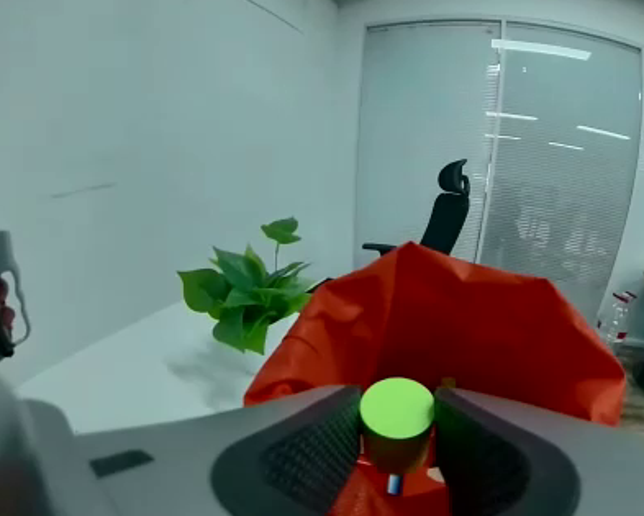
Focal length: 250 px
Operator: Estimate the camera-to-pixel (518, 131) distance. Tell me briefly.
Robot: The camera is 124.0 cm from pixel (518, 131).
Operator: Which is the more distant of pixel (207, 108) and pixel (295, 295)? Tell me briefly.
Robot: Probably pixel (207, 108).
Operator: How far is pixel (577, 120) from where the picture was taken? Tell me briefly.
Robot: Depth: 95.6 cm.
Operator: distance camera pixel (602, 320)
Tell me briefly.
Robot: Somewhere near 103.9 cm.
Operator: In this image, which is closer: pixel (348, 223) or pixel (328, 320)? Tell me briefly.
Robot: Should be pixel (328, 320).
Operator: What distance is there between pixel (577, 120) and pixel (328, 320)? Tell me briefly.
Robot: My estimate is 208.3 cm.
